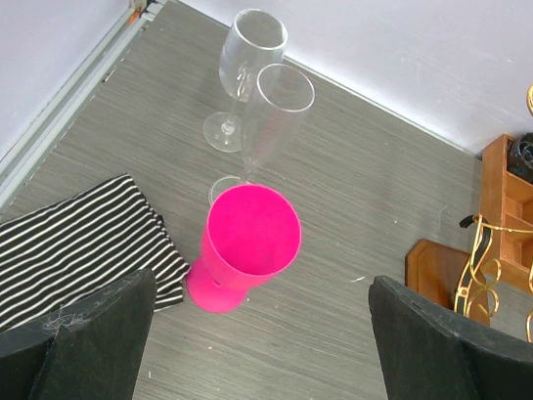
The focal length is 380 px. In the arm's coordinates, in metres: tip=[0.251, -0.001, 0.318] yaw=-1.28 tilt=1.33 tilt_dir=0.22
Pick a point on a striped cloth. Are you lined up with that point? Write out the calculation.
Striped cloth: pixel (24, 268)
Where the gripper would land if lowered straight down: (181, 366)
Error right in the image ≈ -0.171 m
Error up in the image ≈ 0.087 m
Image right, in the arm's axes = (cos(yaw), sin(yaw)) = (cos(-1.28), sin(-1.28)) = (0.287, -0.958)
Image up, in the arm's axes = (-sin(yaw), cos(yaw)) = (0.958, 0.287)
Move = error right × image right + error up × image up = -0.171 × (0.287, -0.958) + 0.087 × (0.958, 0.287) = (0.034, 0.189) m
Goal = tip + move = (0.251, -0.001) + (0.034, 0.189) = (0.285, 0.188) m
Distance to move = √(0.034² + 0.189²) = 0.192 m
Lined up (within 0.02 m)? 0.192 ≥ 0.02, so no
